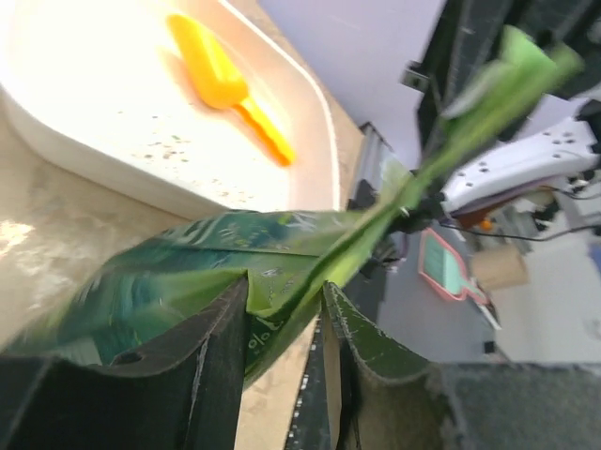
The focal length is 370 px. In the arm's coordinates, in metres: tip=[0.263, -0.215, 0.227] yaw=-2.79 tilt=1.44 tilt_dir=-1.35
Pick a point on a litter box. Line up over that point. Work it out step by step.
Litter box: at (100, 98)
Spot straight below the gripper: (286, 288)
Offset right in the picture ≈ -0.071 m
Offset up in the picture ≈ 0.242 m
Picture right, in the arm's axes = (cos(yaw), sin(yaw)) = (cos(-2.79), sin(-2.79)) = (-0.939, -0.344)
Picture up, in the arm's axes = (-sin(yaw), cos(yaw)) = (0.344, -0.939)
Move = offset right × picture right + offset up × picture up = -0.071 × (-0.939, -0.344) + 0.242 × (0.344, -0.939) = (0.150, -0.203) m
Goal = tip + move = (0.263, -0.215) + (0.150, -0.203) = (0.413, -0.418) m
Length of the move = √(0.150² + (-0.203)²) = 0.252 m
Lined up before moving (within 0.02 m)? 0.252 ≥ 0.02, so no
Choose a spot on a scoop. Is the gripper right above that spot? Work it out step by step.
Scoop: at (220, 84)
Spot straight below the gripper: (286, 288)
Offset right in the picture ≈ 0.030 m (measured in the arm's xy plane; from this camera angle, the point appears left of the landing spot)
Offset up in the picture ≈ 0.312 m
Picture right, in the arm's axes = (cos(yaw), sin(yaw)) = (cos(-2.79), sin(-2.79)) = (-0.939, -0.344)
Picture up, in the arm's axes = (-sin(yaw), cos(yaw)) = (0.344, -0.939)
Move = offset right × picture right + offset up × picture up = 0.030 × (-0.939, -0.344) + 0.312 × (0.344, -0.939) = (0.079, -0.303) m
Goal = tip + move = (0.263, -0.215) + (0.079, -0.303) = (0.342, -0.518) m
Length of the move = √(0.079² + (-0.303)²) = 0.313 m
Lined up (within 0.02 m)? 0.313 ≥ 0.02, so no
